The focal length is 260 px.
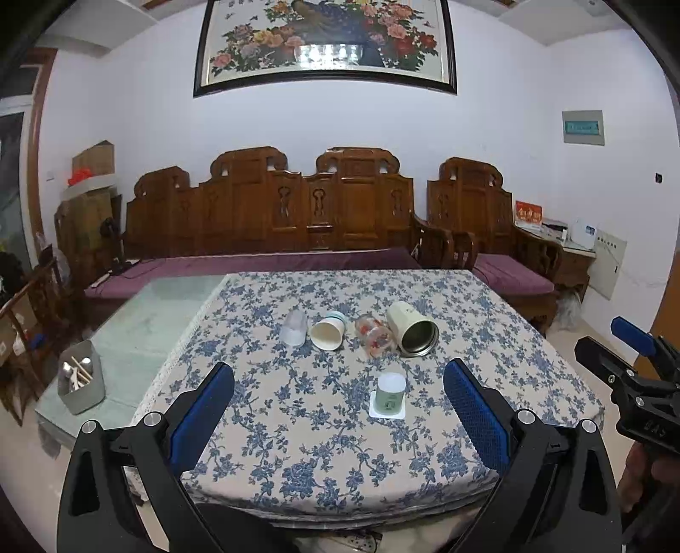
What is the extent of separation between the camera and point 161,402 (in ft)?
1.269

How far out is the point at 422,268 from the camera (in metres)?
1.377

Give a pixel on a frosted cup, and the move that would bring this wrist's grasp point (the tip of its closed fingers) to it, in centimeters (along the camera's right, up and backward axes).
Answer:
(296,326), offset (-9.7, -4.8, -44.7)

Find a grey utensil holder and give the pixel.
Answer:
(80, 383)

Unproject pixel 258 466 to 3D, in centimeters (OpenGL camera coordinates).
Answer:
(-12.0, -26.3, -30.9)

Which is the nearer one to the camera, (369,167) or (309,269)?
(309,269)

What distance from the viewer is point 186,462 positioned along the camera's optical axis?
61mm

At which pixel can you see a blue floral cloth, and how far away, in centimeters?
[297,408], 42.0 centimeters

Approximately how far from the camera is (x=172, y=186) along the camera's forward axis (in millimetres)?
1472

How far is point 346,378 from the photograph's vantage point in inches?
19.41

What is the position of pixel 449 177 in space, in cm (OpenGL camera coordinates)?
(74.6, 76.0, -154.4)

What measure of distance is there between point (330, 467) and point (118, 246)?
2.091 meters

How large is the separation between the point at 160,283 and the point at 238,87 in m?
1.372

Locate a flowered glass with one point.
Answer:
[374, 339]

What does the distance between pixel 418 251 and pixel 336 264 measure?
486 millimetres

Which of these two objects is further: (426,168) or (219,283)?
(426,168)

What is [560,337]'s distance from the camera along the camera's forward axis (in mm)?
1345

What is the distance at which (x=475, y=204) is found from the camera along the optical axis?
157.6 cm

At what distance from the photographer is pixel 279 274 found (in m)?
0.963

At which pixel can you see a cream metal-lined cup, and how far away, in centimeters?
(412, 329), 56.6 centimeters

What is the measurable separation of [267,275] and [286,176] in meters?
0.867

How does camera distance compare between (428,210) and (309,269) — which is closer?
(309,269)

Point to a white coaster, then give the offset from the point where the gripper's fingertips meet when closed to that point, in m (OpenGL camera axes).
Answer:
(381,415), offset (0.072, -0.182, -0.277)
